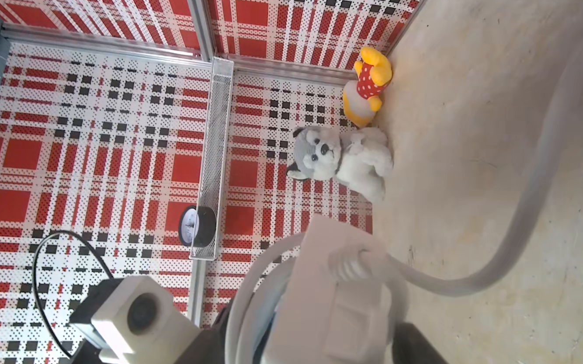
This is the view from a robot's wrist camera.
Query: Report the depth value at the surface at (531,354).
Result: 0.290 meters.
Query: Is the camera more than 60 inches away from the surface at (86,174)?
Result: No.
